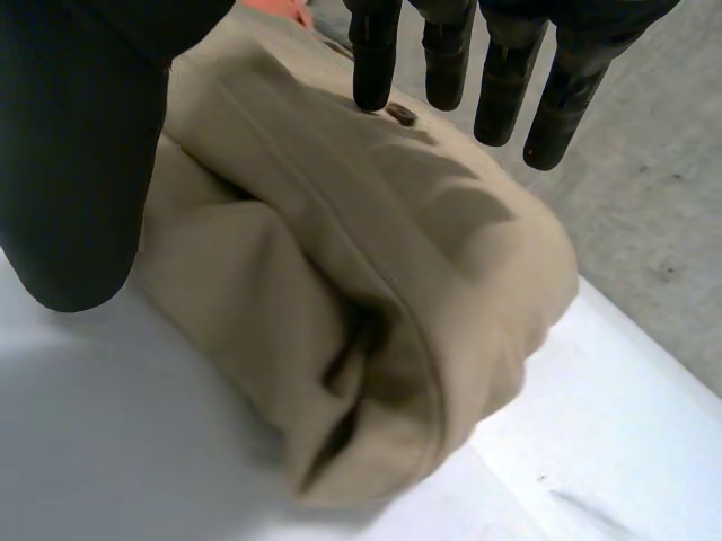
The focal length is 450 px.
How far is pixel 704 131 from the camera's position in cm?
54.0

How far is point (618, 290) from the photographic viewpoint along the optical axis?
1.965 feet

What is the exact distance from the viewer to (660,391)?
0.362 meters

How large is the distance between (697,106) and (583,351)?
42.7cm

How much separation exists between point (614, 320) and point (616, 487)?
34.6cm

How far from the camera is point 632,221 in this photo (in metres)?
0.587

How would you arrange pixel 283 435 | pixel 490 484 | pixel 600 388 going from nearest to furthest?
pixel 283 435, pixel 490 484, pixel 600 388

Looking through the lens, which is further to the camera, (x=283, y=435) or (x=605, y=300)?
(x=605, y=300)

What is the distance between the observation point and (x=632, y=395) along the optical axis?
30.8 centimetres

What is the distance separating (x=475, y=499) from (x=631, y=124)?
0.611 metres

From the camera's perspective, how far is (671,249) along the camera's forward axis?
0.563 meters

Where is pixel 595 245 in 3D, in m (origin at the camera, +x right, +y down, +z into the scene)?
(0.330, -0.030, 0.613)

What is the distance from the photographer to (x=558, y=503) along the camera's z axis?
0.158 meters

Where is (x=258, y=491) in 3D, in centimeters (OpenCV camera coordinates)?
(-2.2, 5.1, 9.9)

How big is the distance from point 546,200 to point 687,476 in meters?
0.457

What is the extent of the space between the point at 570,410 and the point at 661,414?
145mm

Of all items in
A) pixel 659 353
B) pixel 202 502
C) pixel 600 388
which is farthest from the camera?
pixel 659 353

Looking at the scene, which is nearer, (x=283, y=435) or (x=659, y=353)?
(x=283, y=435)

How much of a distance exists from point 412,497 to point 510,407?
0.283 feet

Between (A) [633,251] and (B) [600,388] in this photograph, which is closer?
(B) [600,388]

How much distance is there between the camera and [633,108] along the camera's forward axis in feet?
1.900

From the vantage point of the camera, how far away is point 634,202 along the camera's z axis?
0.584 metres

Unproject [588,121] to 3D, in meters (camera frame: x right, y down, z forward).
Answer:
(0.319, -0.202, 0.610)
